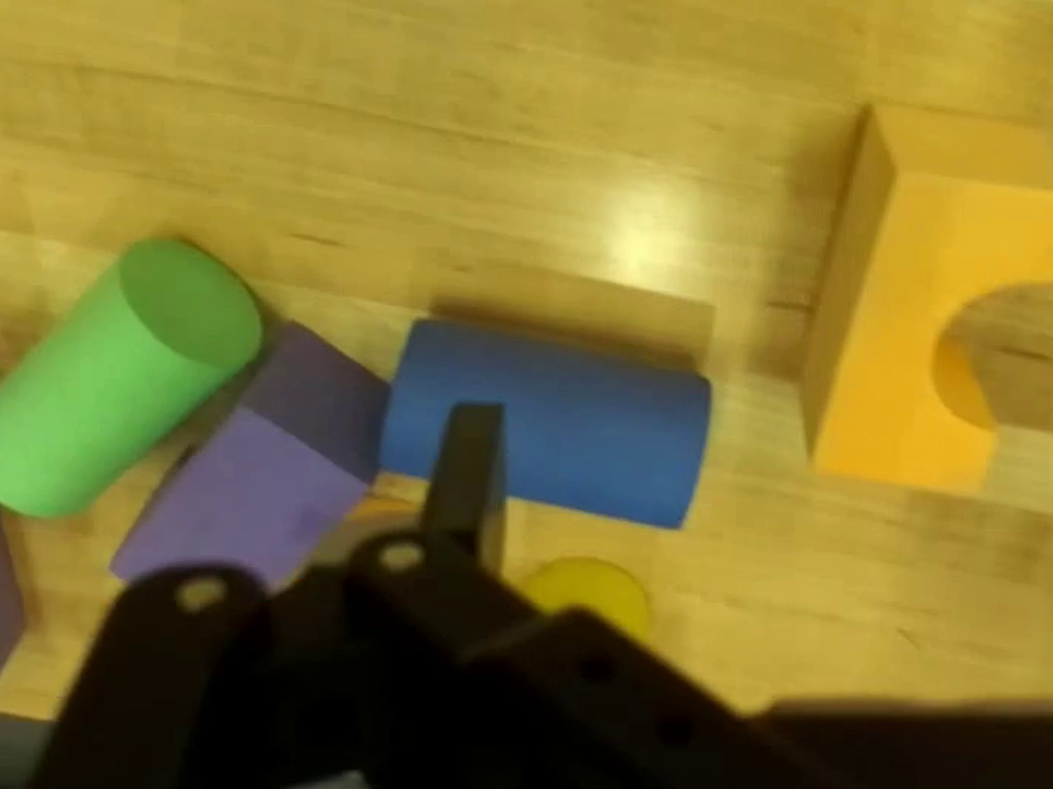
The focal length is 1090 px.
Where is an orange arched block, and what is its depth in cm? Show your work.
Location: (897, 316)
Opposite edges: (887, 482), (986, 119)
Apparent size = sqrt((986 - 887)^2 + (482 - 119)^2) = 376 px
Physical size: about 8.2 cm
Distance from the camera = focal length * physical size / apparent size = 1090 * 8.2 / 376 = 23.8 cm
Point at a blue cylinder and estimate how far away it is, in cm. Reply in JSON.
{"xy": [544, 427], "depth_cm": 24.9}
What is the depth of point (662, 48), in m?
0.24
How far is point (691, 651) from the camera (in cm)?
33.7
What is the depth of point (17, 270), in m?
0.28
